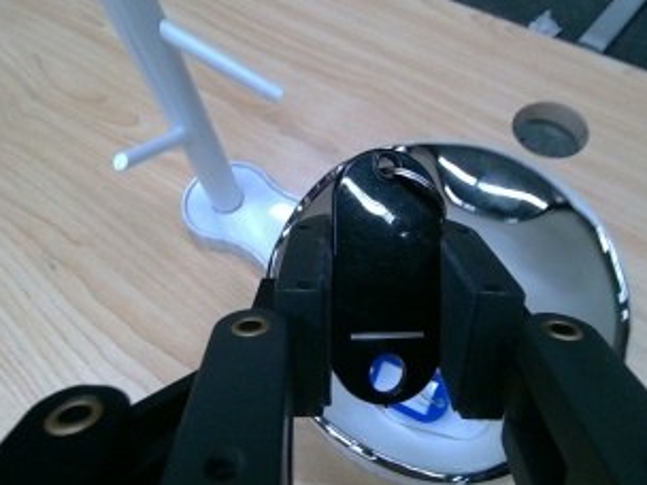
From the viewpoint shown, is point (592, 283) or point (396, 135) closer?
point (592, 283)

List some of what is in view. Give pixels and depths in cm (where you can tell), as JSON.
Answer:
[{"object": "blue tag", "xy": [428, 396]}, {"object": "bowl", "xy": [575, 249], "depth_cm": 15.9}, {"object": "white peg stand", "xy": [175, 103], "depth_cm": 21.2}, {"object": "black key tag", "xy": [386, 275], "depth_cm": 9.6}]

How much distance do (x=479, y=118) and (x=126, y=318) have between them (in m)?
0.263

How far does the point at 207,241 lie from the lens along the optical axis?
0.284 m

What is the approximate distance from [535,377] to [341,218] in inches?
1.96

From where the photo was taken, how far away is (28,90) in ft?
1.262

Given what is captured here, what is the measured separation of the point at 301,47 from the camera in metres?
0.369

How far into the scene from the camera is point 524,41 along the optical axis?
1.122 ft

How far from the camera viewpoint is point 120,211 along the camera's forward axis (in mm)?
315

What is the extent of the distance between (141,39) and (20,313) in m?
0.199

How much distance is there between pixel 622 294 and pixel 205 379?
14.2 cm

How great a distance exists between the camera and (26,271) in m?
0.303

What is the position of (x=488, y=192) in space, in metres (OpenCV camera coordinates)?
(0.056, -0.017, 0.156)

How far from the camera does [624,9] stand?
1157 mm

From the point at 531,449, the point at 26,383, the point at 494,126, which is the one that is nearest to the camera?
the point at 531,449

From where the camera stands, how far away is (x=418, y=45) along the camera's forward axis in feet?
1.164

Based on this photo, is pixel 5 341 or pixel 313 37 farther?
pixel 313 37

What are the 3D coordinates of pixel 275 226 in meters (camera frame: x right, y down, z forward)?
(-0.028, -0.010, 0.279)
